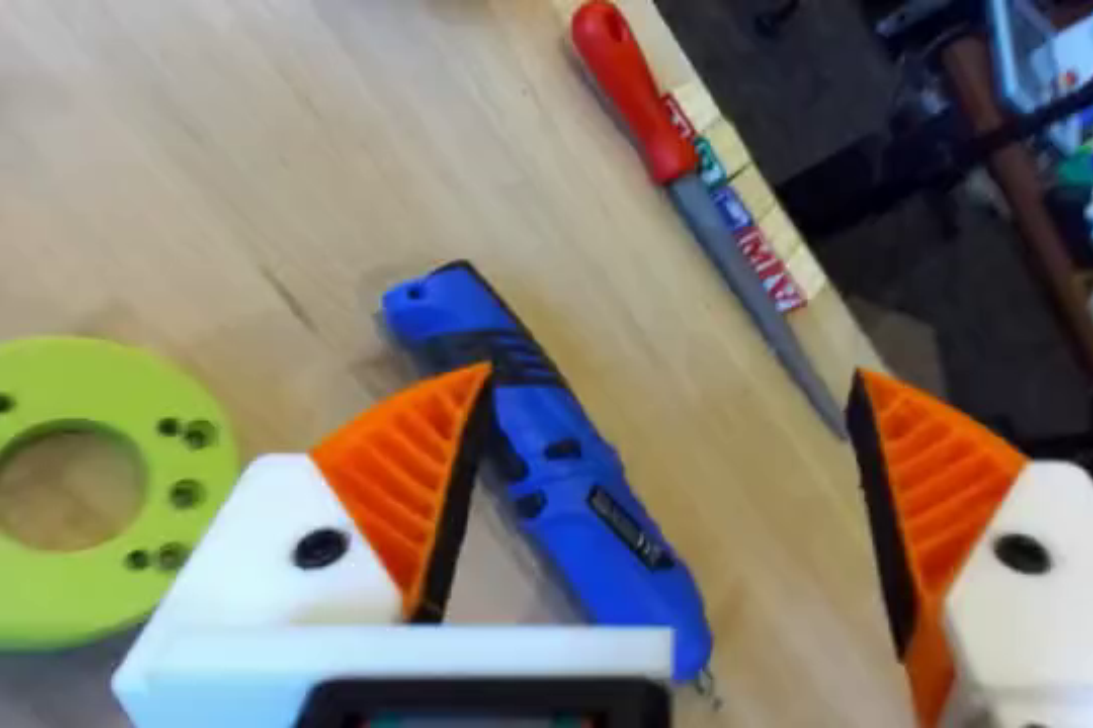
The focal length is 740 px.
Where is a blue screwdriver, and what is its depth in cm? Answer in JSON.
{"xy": [545, 476], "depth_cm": 29.2}
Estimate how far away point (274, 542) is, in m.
0.165
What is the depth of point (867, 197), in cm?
67.0
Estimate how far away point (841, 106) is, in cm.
260.1
